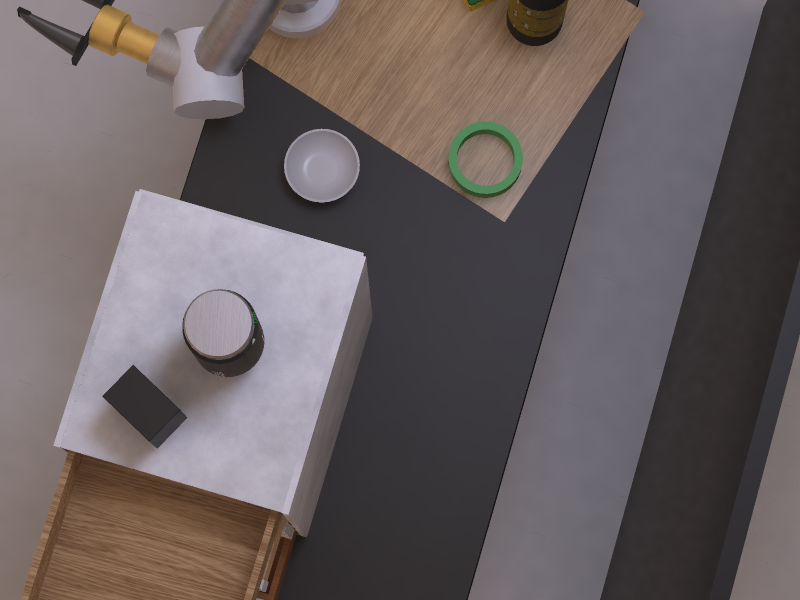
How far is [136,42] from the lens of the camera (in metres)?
2.64

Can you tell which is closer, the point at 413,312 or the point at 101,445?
the point at 101,445

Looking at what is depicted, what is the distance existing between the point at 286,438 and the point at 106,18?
690 millimetres

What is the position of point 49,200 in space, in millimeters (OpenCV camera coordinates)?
(-598, -170, 3510)

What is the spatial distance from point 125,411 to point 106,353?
0.352 ft

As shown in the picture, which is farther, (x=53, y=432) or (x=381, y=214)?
(x=53, y=432)

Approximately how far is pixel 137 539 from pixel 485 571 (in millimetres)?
1189

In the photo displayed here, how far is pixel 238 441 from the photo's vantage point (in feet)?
7.37

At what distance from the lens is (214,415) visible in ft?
7.39

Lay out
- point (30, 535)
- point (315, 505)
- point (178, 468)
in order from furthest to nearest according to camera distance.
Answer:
1. point (30, 535)
2. point (315, 505)
3. point (178, 468)

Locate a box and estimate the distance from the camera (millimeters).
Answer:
(145,406), 2182 millimeters

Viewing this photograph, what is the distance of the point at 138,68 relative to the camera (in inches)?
139.75

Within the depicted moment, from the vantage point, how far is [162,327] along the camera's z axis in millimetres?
2269

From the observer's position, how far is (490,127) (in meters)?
2.70

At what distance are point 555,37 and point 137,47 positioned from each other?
55.6 cm

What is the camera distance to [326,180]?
8.896 feet

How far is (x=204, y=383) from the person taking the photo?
7.408ft

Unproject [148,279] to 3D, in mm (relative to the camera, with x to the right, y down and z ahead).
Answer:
(-279, -23, 2278)
